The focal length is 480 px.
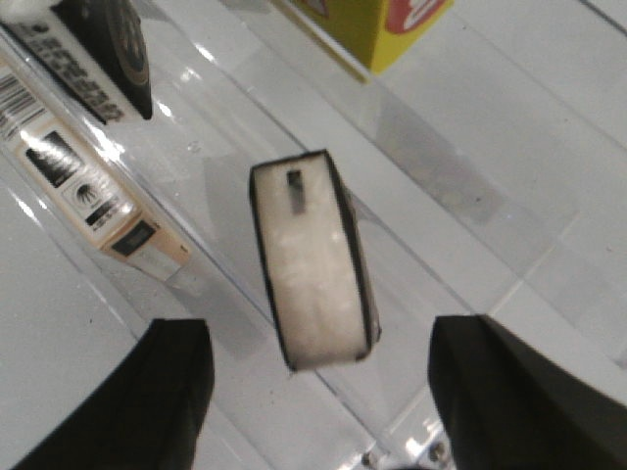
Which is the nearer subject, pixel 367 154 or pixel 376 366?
pixel 376 366

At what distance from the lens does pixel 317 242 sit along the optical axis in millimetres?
125

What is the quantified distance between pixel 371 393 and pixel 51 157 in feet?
0.63

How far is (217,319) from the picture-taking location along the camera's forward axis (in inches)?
10.55

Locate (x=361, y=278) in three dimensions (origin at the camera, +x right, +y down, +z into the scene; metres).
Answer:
(0.013, 0.014, 0.125)

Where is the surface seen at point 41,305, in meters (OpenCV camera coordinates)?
(-0.149, 0.046, 0.270)

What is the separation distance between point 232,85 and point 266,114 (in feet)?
0.10

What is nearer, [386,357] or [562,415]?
[562,415]

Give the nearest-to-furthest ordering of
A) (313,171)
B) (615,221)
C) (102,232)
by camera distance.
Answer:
1. (313,171)
2. (102,232)
3. (615,221)

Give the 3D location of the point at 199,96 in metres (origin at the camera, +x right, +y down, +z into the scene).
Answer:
(-0.069, -0.079, 0.302)

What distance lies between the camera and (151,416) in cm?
8.1

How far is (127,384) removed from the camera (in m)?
0.09

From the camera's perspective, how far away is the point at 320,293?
12.3 centimetres

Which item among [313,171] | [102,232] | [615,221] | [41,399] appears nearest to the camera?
[313,171]

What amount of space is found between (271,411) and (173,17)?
25.2 centimetres

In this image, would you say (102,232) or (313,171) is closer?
(313,171)

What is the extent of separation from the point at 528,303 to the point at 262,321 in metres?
0.15

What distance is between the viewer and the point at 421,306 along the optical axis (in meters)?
0.27

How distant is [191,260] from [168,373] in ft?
0.62

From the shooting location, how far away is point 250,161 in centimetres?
29.2

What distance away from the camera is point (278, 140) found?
0.971 ft

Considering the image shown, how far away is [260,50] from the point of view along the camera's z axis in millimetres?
313

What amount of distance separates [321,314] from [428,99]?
0.728ft
